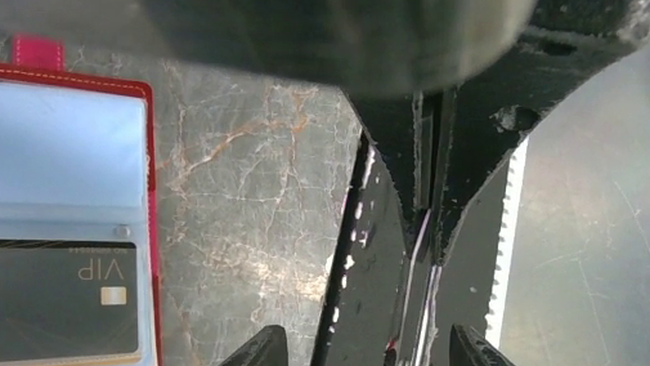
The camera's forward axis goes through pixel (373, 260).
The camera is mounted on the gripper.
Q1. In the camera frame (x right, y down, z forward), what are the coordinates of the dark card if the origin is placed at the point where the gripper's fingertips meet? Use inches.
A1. [-6.0, -0.1, 3.7]

